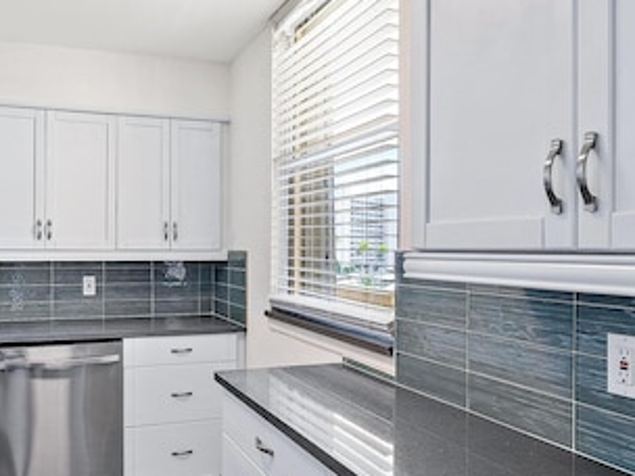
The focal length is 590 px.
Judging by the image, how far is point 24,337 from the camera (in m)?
2.75

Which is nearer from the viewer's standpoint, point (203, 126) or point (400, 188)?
point (400, 188)

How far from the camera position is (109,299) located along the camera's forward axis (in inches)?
136

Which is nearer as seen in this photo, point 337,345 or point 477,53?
point 477,53

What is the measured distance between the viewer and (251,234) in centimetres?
324

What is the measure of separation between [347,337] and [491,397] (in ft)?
2.36

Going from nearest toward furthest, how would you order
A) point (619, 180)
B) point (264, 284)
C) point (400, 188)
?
point (619, 180) < point (400, 188) < point (264, 284)

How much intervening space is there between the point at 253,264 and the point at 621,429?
218cm

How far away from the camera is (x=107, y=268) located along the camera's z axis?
3452 mm

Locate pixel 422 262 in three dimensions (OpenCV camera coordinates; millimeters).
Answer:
(226, 58, 1376)

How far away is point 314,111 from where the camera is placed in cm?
263

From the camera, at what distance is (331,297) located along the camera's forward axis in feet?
8.16

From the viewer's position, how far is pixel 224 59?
3.53m

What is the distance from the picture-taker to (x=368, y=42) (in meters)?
2.24

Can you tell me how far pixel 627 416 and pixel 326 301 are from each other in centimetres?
139

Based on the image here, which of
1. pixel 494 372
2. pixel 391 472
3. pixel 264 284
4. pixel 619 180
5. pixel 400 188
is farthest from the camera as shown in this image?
pixel 264 284

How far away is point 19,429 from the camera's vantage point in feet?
8.81

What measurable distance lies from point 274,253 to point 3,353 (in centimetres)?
144

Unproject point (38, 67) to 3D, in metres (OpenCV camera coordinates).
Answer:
(-1.55, -0.94, 3.10)

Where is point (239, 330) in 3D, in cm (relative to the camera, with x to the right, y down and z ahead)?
(-45, 52, 324)

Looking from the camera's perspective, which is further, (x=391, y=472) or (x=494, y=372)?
(x=494, y=372)

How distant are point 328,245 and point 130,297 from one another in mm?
1589

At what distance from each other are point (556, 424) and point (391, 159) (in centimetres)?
105
